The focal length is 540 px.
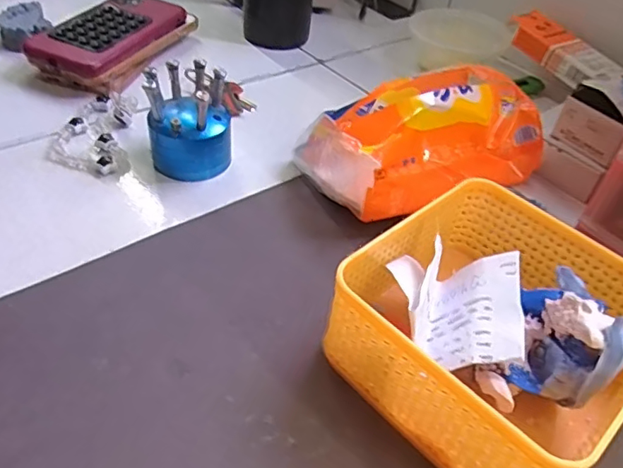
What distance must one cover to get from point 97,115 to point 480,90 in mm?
301

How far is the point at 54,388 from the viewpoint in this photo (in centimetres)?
26.6

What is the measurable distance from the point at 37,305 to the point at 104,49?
0.258 m

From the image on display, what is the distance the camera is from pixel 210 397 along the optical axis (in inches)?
10.71

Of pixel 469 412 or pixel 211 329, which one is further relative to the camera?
pixel 211 329

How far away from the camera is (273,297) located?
1.051ft

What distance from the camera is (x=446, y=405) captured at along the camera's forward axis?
23.1 centimetres

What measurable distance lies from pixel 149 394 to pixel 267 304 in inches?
3.20

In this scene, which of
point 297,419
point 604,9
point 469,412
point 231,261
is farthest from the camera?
point 604,9

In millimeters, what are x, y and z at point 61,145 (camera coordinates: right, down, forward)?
(-189, -67, 412)

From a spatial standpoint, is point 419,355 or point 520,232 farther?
point 520,232

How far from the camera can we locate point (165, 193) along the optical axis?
38.7 cm

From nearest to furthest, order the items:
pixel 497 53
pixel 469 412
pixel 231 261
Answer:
1. pixel 469 412
2. pixel 231 261
3. pixel 497 53

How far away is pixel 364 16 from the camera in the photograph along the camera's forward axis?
64.9cm

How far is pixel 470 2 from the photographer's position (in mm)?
770

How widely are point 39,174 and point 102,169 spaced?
0.139 feet

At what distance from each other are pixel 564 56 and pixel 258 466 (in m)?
0.454

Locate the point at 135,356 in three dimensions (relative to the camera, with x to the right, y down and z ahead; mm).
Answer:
(-92, 64, 286)

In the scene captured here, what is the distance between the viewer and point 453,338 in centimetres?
27.6

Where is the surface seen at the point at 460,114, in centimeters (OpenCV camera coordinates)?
(10.3, -8.3, 37.7)

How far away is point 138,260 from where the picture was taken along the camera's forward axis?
1.100 feet

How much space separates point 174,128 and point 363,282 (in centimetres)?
17.8

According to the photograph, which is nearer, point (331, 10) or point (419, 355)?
point (419, 355)
